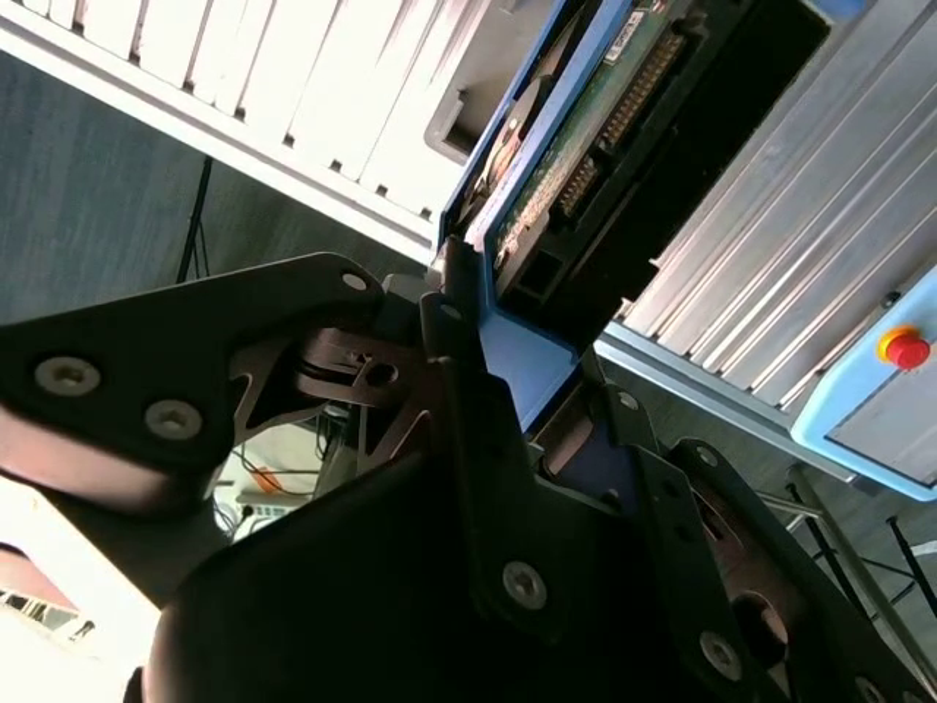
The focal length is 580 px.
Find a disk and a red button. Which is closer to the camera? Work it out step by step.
Disk: at (584, 132), depth ≈ 11.9 cm
Red button: at (905, 350), depth ≈ 47.2 cm
Depths: 11.9 < 47.2
Closer to the camera: disk
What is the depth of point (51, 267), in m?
1.414
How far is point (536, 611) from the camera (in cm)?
6.5
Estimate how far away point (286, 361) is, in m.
0.102
